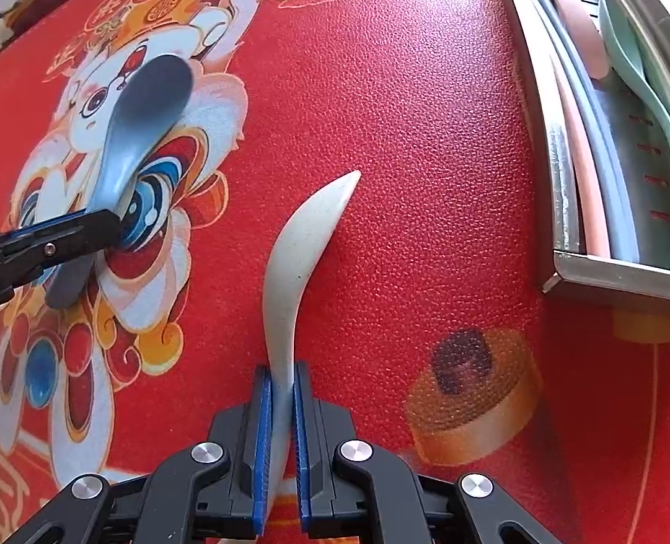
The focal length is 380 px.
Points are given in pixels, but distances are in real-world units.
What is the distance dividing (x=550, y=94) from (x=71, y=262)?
8.19 inches

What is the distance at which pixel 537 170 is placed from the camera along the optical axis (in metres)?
0.130

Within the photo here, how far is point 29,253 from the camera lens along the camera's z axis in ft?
0.372

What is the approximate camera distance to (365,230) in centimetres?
14.0

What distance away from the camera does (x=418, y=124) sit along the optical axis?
149 millimetres

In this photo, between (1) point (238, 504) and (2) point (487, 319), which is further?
(2) point (487, 319)

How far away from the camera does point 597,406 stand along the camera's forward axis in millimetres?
101

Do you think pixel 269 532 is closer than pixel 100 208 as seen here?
Yes

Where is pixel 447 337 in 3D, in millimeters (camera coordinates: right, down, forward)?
(37, 21, 121)

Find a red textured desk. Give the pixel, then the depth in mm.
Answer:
(410, 93), 154 mm

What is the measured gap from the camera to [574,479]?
3.74 inches

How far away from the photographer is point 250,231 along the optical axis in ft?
0.498

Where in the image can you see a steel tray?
[659, 279]

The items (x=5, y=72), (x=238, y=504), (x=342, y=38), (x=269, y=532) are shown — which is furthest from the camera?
(x=5, y=72)

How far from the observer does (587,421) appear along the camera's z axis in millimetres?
100

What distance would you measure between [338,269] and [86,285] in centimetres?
13.2

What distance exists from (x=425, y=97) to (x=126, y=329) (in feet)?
0.551

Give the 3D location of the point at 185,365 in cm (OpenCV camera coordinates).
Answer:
(-5.9, 3.7, 14.0)

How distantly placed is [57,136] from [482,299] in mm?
303
